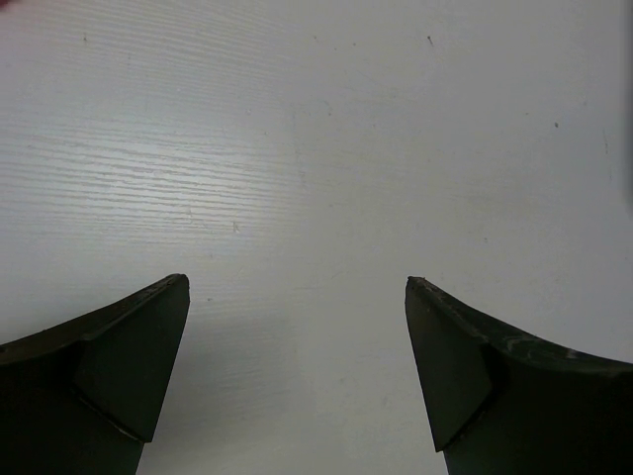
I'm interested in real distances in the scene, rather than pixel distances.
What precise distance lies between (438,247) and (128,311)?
304 mm

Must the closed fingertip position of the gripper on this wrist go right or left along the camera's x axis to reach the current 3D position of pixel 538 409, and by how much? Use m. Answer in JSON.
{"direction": "right", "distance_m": 0.043}

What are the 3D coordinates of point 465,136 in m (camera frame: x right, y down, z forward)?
(0.153, -0.103, 0.379)

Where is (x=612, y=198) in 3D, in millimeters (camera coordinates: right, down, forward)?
(398, -56, 502)

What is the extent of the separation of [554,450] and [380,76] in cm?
32.3

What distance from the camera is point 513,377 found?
0.070 m

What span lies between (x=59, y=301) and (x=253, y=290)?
0.117 m

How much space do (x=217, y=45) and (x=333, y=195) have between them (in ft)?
0.447

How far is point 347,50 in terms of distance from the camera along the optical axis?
0.318m

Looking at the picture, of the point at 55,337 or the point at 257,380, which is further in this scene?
the point at 257,380

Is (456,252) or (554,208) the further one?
(554,208)

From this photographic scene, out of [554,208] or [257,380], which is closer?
[257,380]

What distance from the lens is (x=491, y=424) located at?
0.079 meters

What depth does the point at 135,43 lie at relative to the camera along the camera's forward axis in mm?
244

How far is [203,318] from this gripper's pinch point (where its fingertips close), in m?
0.131

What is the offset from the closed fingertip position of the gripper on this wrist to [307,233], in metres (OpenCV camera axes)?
(0.004, -0.023, 0.146)

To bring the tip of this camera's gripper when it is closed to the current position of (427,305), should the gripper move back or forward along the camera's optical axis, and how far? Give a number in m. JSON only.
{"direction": "back", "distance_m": 0.029}

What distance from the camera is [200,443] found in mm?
254

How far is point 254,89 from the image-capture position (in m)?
0.280

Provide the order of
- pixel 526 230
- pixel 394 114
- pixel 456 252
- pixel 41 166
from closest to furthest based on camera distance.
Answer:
pixel 41 166, pixel 394 114, pixel 456 252, pixel 526 230

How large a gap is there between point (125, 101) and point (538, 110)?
427 millimetres

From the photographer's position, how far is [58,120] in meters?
0.223

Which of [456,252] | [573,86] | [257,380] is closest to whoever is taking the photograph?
[257,380]

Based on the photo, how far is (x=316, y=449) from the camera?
0.958ft

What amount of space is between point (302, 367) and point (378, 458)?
0.109 metres

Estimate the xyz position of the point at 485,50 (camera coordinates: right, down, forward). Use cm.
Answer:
(18.2, -19.7, 39.8)

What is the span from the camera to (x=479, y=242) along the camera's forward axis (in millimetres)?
382
